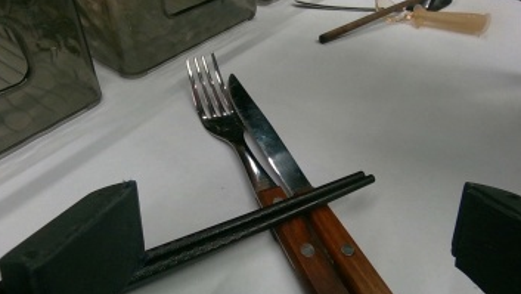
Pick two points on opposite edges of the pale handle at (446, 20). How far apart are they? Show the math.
Physical span ≈ 8.6 cm
Endpoints: (410, 16), (487, 25)
Span in the image = √((487 - 410)² + (25 - 16)²) = 78 px
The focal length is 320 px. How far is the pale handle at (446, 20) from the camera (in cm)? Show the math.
Distance = focal length · physical span / span in the image = 320 · 8.6 / 78 = 35.3 cm
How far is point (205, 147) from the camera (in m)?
0.184
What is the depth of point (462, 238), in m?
0.080
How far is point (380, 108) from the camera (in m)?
0.235
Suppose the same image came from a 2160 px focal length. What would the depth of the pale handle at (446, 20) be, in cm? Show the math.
Distance = focal length · physical span / span in the image = 2160 · 8.6 / 78 = 238.2 cm
